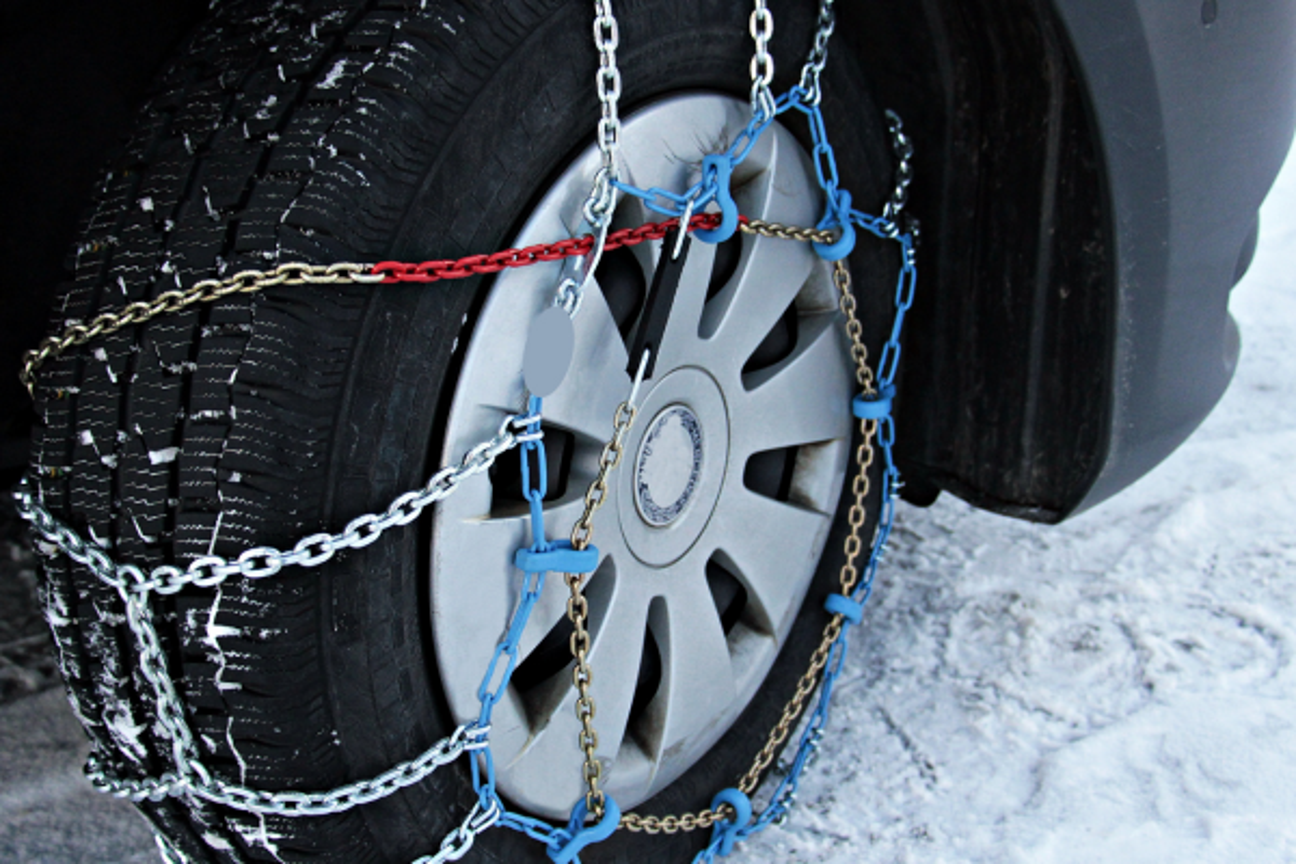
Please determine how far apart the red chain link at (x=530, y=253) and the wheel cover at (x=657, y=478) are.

17.7 centimetres

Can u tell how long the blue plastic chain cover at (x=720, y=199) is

4.8 centimetres

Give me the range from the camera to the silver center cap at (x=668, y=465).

89.9 centimetres

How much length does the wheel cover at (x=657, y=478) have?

42.9 centimetres

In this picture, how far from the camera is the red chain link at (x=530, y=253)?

77.2 centimetres

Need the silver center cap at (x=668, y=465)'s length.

6.9 centimetres

